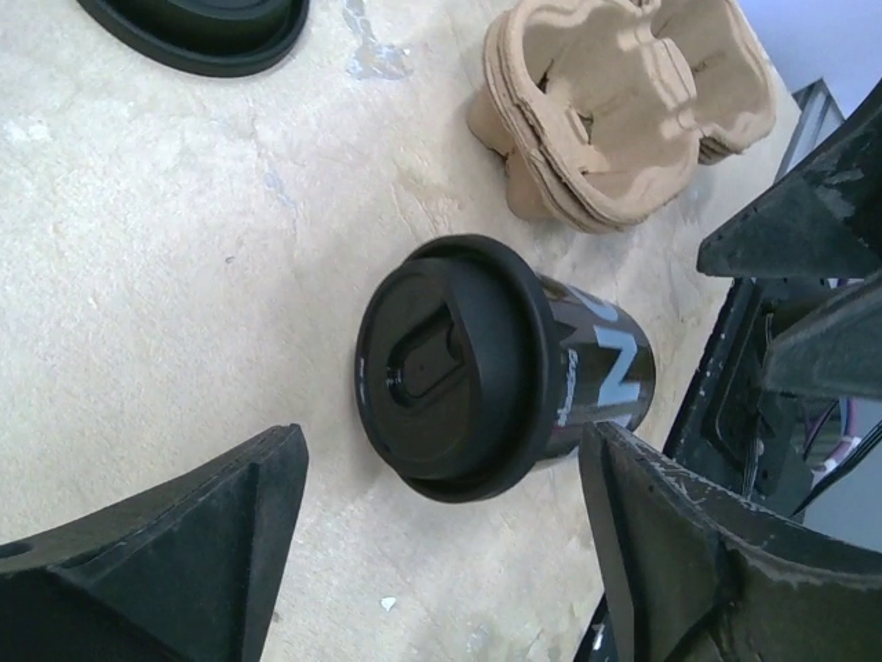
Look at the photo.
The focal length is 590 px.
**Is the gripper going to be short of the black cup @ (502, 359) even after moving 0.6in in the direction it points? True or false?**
True

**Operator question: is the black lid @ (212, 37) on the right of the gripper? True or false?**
False

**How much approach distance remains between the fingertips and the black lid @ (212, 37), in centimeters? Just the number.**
13.9

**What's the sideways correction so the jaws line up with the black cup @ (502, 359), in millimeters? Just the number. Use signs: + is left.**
-15

